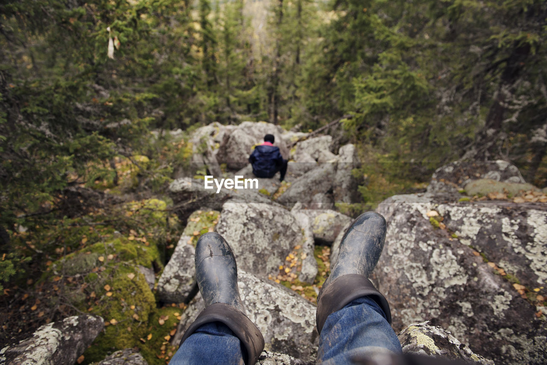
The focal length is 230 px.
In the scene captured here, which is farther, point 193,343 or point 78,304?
point 78,304

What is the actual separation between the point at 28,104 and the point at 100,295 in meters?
2.97

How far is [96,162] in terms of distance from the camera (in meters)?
4.07

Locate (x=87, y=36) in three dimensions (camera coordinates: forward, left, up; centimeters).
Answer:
(415, 332, 262)

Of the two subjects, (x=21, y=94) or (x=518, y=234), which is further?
(x=21, y=94)

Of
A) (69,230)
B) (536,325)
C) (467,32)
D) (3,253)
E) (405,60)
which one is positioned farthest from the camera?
(405,60)

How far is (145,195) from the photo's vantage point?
21.8 feet

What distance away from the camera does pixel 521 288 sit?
2.55m

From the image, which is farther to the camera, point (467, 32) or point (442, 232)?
point (467, 32)

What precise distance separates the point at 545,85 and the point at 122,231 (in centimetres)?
997

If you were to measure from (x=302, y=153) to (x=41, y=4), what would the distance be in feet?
27.9

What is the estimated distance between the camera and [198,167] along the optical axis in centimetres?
950

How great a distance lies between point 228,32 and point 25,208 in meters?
14.9

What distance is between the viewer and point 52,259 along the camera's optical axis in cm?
352

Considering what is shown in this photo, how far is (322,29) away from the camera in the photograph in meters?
11.7

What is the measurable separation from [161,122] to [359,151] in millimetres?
7561

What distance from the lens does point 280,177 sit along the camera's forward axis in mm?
7449

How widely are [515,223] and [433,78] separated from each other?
4395mm

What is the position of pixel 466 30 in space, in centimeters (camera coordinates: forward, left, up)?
(543, -452, 357)

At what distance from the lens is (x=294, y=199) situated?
632 cm

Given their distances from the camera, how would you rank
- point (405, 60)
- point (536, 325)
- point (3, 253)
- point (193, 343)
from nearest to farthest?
point (193, 343) → point (536, 325) → point (3, 253) → point (405, 60)

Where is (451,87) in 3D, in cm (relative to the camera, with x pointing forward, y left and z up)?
(548, -421, 224)

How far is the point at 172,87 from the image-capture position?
25.5 feet
